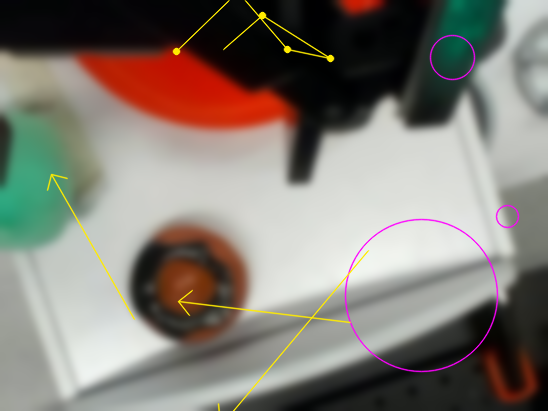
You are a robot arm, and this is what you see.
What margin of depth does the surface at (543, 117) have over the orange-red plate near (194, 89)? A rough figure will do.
42 cm
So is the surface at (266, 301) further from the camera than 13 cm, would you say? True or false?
True
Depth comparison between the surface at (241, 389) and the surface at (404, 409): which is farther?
The surface at (404, 409)
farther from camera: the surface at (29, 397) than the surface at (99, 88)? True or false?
True
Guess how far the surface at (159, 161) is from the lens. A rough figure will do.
27 cm
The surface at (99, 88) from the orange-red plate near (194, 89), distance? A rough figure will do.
5 cm
